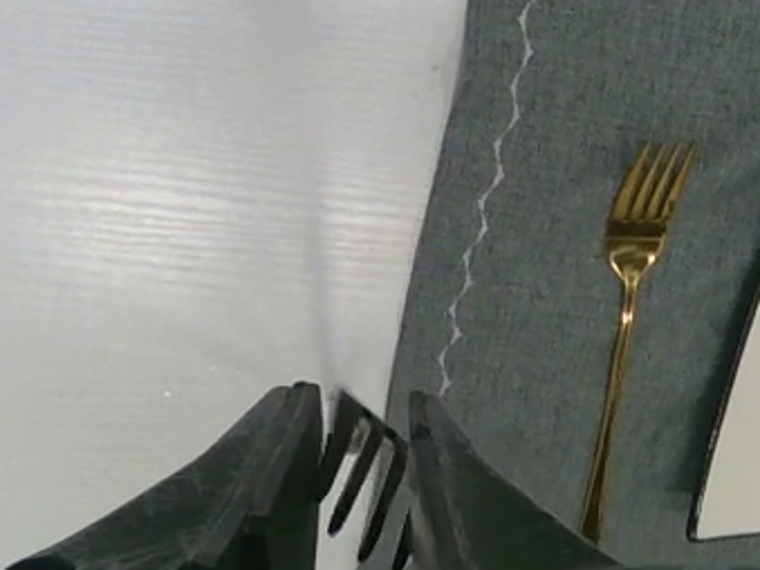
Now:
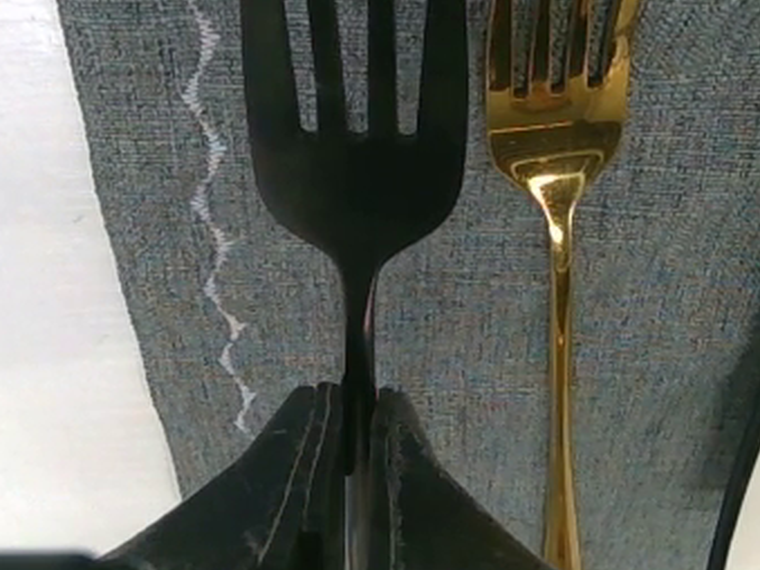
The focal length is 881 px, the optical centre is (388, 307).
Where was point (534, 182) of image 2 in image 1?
[621, 267]
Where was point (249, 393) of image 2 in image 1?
[447, 382]
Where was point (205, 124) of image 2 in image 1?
[483, 215]
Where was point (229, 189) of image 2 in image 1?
[483, 250]
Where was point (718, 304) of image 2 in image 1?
[697, 348]
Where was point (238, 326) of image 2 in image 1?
[457, 335]
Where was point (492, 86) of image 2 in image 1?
[615, 213]
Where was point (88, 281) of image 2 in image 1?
[389, 297]
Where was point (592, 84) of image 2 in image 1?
[656, 218]
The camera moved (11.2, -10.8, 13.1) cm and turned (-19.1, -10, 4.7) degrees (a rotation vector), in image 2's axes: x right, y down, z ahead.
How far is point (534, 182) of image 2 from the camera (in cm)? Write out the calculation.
Same point in image 1: (621, 267)
Lens distortion: small
Without the rotation = (621, 267) rotated by (19.1, 10, -4.7) degrees = (806, -88)
Disparity in x = 806 − 534 = 272 px
Pixels from centre = 806 − 388 = 418 px
Depth = (focal length × move right − pixels from centre × move ahead) ÷ disparity = (881 × 11.2 − 418 × 13.1) ÷ 272 = (9867.2 − 5475.8) ÷ 272 = 4391.4 ÷ 272 = 16.1 cm
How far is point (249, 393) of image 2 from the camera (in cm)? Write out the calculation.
Same point in image 1: (447, 382)
Lens distortion: small
Without the rotation = (447, 382) rotated by (19.1, 10, -4.7) degrees = (604, 69)
Disparity in x = 604 − 249 = 355 px
Pixels from centre = 604 − 388 = 216 px
Depth = (focal length × move right − pixels from centre × move ahead) ÷ disparity = (881 × 11.2 − 216 × 13.1) ÷ 355 = (9867.2 − 2829.6) ÷ 355 = 7037.6 ÷ 355 = 19.8 cm
